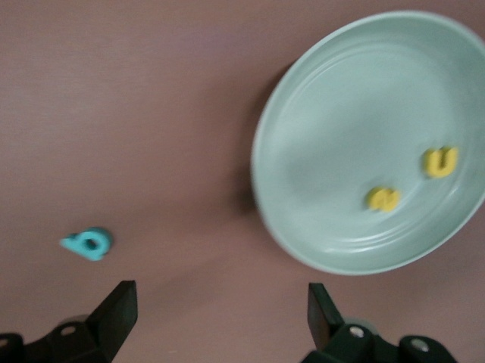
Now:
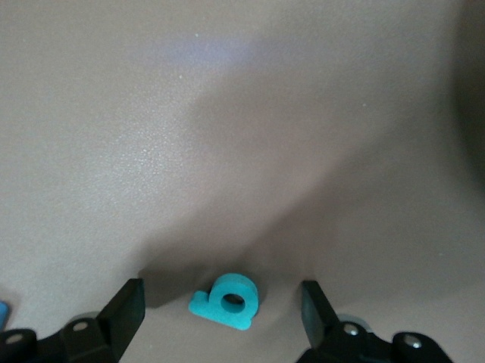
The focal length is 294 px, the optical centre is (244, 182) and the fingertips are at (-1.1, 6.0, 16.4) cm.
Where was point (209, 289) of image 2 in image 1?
[76, 234]
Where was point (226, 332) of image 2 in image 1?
[82, 261]
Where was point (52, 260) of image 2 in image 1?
out of view
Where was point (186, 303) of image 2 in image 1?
[60, 240]
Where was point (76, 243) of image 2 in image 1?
out of view
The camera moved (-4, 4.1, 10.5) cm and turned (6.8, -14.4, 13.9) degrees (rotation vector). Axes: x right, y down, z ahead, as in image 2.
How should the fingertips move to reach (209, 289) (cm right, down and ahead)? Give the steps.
Match in image 1: (76, 234)
Lens distortion: small, but the point shifts too little to triangulate reliably
Estimated depth: about 14.8 cm
Right of the camera = (x - centre x) * depth / focal length = (209 - 244) * 14.8 / 294 = -1.8 cm
Down from the camera = (y - centre y) * depth / focal length = (289 - 182) * 14.8 / 294 = 5.4 cm
Offset = (right, down, depth) - fingertips = (-1.8, 5.4, 14.8) - (-1.1, 6.0, 16.4) = (-0.7, -0.6, -1.6) cm
Between the fingers? yes
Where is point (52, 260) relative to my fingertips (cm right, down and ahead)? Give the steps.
Match in image 1: out of view, so can't triangulate
Estimated depth: about 15.1 cm
Right of the camera: about -10.0 cm
Down from the camera: about 4.1 cm
Offset = (right, down, depth) - fingertips = (-10.0, 4.1, 15.1) - (-1.1, 6.0, 16.4) = (-8.9, -1.9, -1.3) cm
Between the fingers? no
